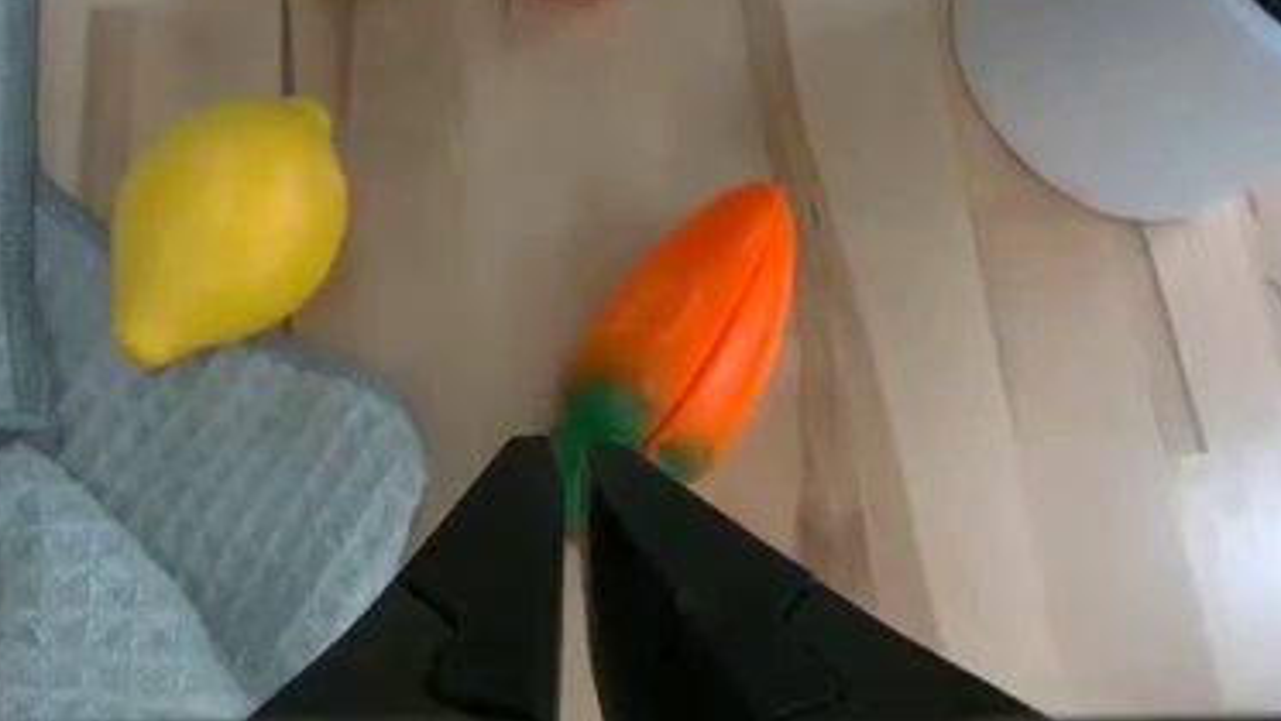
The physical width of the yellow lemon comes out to 0.043 m.
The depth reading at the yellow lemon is 0.210 m.
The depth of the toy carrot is 0.220 m.
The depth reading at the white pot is 0.259 m.
